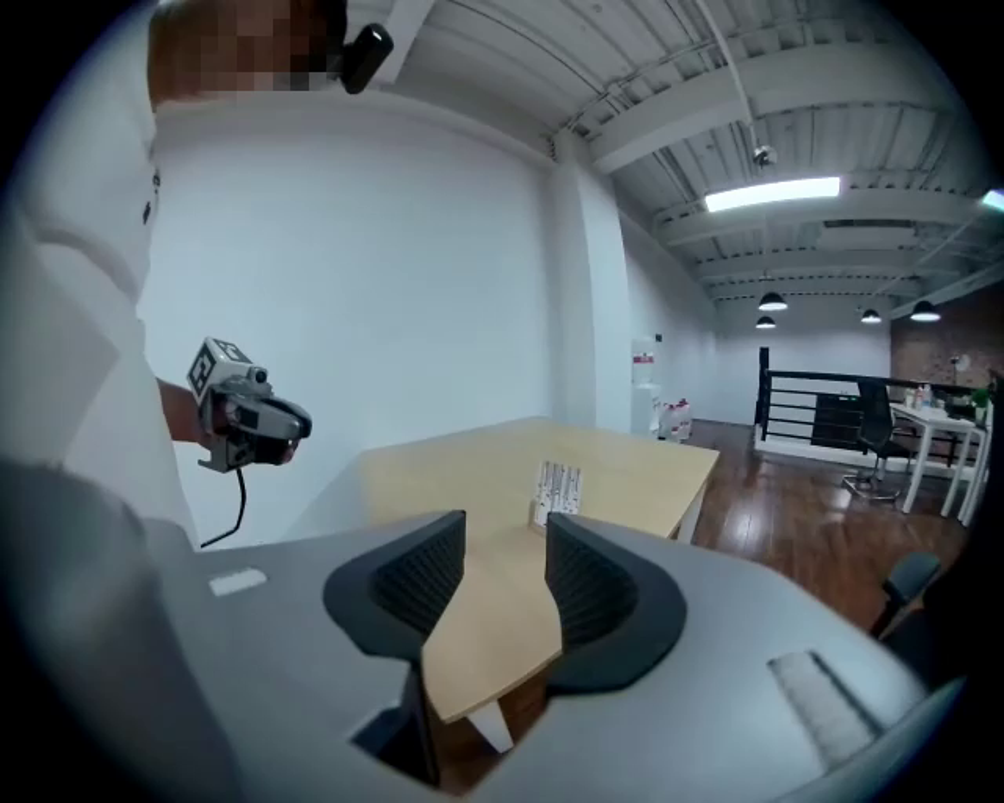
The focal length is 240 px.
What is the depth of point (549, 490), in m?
0.436
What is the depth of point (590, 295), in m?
1.420
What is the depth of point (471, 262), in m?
1.176
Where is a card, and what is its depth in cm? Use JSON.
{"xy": [557, 486], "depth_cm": 42.7}
